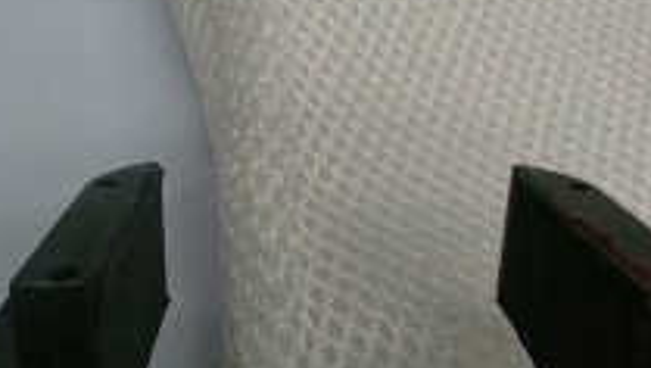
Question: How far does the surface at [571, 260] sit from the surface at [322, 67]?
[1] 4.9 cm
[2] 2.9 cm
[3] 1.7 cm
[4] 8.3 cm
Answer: 4

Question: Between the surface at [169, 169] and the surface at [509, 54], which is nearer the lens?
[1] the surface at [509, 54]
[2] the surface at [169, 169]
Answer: 2

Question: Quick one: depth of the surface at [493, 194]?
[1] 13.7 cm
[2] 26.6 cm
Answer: 1

